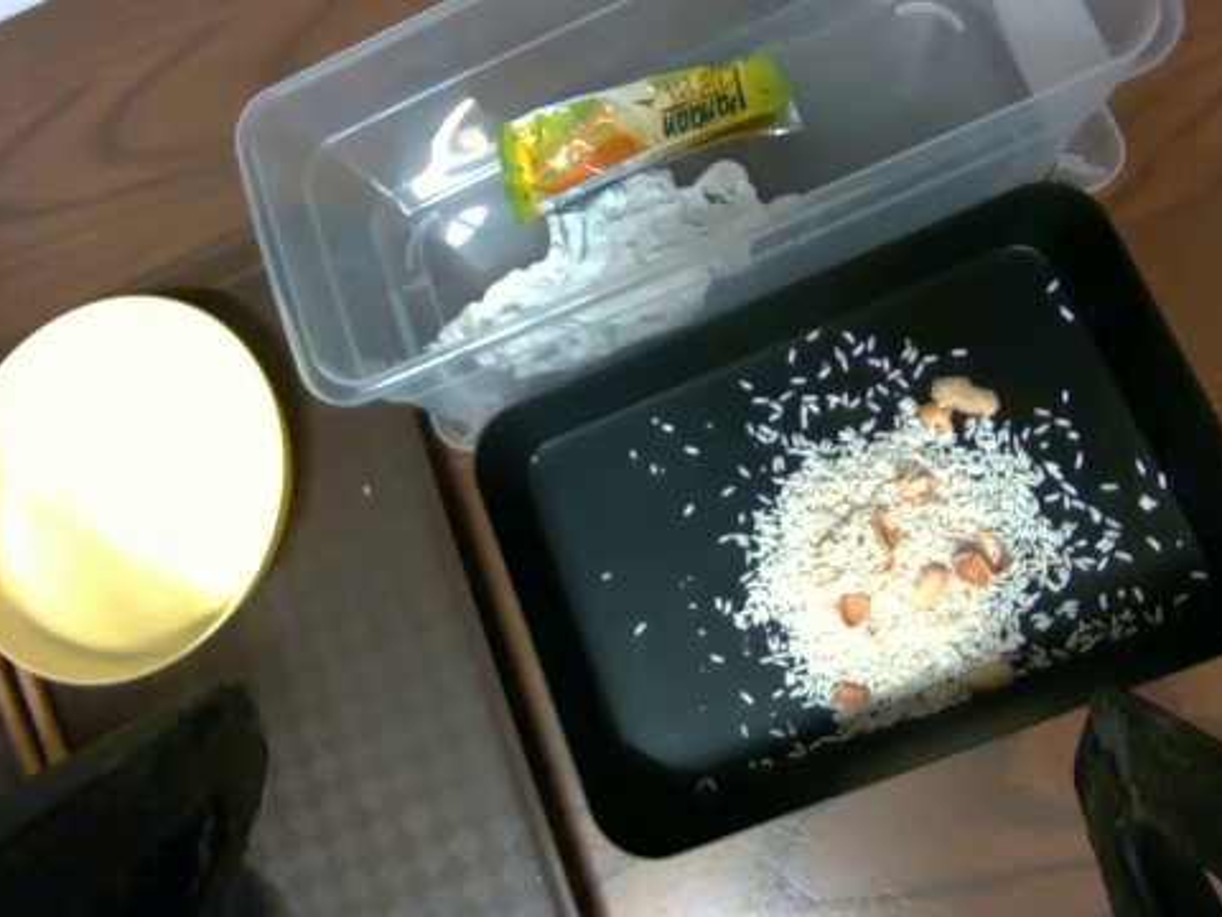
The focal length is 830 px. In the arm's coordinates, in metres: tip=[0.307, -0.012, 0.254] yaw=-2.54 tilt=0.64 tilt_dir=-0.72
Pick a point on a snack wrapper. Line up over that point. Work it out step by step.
Snack wrapper: at (645, 128)
Going straight down, the gripper lands at: (770, 652)
Gap right in the image ≈ -0.050 m
Gap up in the image ≈ 0.227 m
Image right, in the arm's axes = (cos(yaw), sin(yaw)) = (cos(-2.54), sin(-2.54)) = (-0.824, -0.566)
Image up, in the arm's axes = (-sin(yaw), cos(yaw)) = (0.566, -0.824)
Move = gap right * image right + gap up * image up = -0.050 * (-0.824, -0.566) + 0.227 * (0.566, -0.824) = (0.170, -0.159) m
New position = tip + move = (0.307, -0.012) + (0.170, -0.159) = (0.477, -0.171) m
Length of the move = sqrt(0.170^2 + (-0.159)^2) = 0.233 m
Lined up to begin with (within 0.02 m)? 0.233 >= 0.02, so no
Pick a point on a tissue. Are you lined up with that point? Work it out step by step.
Tissue: at (579, 255)
Going straight down, the gripper lands at: (770, 652)
Gap right in the image ≈ -0.082 m
Gap up in the image ≈ 0.173 m
Image right, in the arm's axes = (cos(yaw), sin(yaw)) = (cos(-2.54), sin(-2.54)) = (-0.824, -0.566)
Image up, in the arm's axes = (-sin(yaw), cos(yaw)) = (0.566, -0.824)
Move = gap right * image right + gap up * image up = -0.082 * (-0.824, -0.566) + 0.173 * (0.566, -0.824) = (0.165, -0.096) m
New position = tip + move = (0.307, -0.012) + (0.165, -0.096) = (0.472, -0.108) m
Length of the move = sqrt(0.165^2 + (-0.096)^2) = 0.191 m
Lined up (within 0.02 m)? 0.191 >= 0.02, so no
